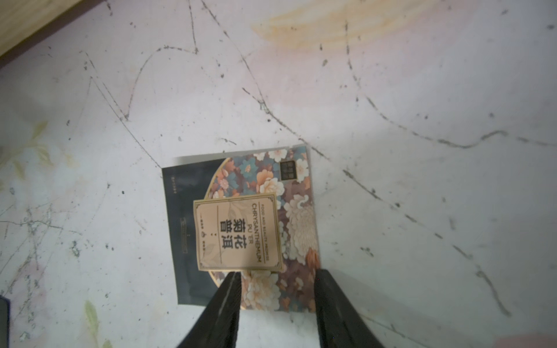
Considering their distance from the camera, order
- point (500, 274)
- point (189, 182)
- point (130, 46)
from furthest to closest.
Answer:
point (130, 46) → point (189, 182) → point (500, 274)

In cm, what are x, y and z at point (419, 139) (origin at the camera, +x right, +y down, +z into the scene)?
(6.4, -1.3, 8.7)

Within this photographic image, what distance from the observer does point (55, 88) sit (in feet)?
0.57

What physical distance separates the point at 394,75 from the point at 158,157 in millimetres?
146

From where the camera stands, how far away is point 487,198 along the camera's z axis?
0.08 m

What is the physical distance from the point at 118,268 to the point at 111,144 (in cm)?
8.6

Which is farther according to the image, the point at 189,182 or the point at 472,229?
the point at 189,182

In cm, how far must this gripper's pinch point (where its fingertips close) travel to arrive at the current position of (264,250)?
1.7

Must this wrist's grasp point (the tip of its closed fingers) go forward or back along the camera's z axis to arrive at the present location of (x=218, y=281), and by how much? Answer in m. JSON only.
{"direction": "forward", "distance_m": 0.021}

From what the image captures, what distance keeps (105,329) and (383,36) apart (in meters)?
0.25

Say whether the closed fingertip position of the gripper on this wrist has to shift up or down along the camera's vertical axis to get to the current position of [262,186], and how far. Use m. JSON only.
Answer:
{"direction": "up", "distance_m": 0.042}

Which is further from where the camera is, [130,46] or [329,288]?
[130,46]

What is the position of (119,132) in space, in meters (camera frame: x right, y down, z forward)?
(-0.118, -0.027, 0.147)

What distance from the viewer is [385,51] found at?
92mm

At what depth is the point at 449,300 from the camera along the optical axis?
0.269 ft

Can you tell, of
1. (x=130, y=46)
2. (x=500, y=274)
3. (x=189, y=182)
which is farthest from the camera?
(x=130, y=46)

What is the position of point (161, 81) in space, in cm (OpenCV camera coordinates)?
(-7.9, -5.7, 13.5)

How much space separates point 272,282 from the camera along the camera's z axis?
0.11 m

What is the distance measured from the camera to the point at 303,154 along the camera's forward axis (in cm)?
10.3

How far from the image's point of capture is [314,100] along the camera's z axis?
0.10 meters

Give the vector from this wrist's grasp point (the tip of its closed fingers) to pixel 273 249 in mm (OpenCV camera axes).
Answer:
(-2, -11, 10)

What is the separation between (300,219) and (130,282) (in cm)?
13.3

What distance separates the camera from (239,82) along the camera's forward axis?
0.12 metres

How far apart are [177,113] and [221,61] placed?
43 millimetres

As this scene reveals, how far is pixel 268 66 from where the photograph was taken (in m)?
0.11

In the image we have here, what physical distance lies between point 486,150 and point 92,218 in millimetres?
247

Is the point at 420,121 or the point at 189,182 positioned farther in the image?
the point at 189,182
